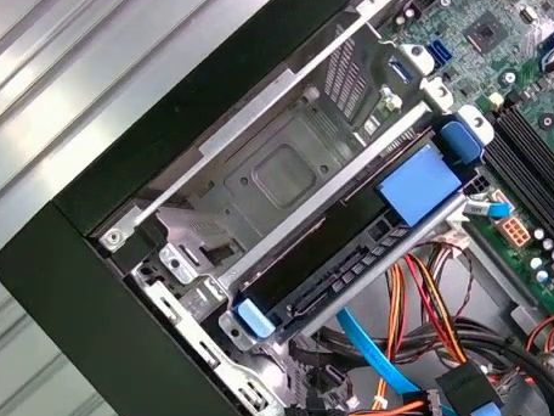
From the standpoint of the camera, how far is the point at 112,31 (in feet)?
1.16

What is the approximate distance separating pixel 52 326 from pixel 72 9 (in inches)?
10.48

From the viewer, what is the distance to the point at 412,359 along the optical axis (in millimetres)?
278

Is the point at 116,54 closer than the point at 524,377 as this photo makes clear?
No

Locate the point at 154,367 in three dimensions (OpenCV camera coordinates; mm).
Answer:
(-45, 59, 173)

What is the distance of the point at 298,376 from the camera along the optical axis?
0.27 m

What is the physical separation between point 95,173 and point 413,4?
0.784 feet

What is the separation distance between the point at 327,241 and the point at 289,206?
15.2cm

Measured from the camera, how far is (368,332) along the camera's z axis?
1.094ft

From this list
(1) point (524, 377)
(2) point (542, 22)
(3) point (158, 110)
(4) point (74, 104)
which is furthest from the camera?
(4) point (74, 104)

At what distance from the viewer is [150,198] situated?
0.18 m

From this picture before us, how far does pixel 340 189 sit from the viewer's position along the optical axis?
0.644 feet

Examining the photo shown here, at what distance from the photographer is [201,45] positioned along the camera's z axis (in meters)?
0.35

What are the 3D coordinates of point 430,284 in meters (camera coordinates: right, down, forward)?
(0.091, 0.045, 0.280)

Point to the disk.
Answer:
[343, 273]

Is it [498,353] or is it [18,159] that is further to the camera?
[18,159]

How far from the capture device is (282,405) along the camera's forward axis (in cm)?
17.5

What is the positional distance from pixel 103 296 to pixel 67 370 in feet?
0.71
